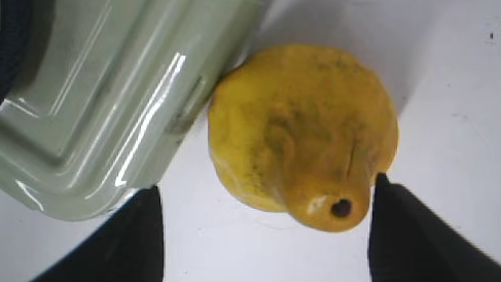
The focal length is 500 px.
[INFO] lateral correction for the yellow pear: right
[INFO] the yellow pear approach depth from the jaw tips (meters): 0.05
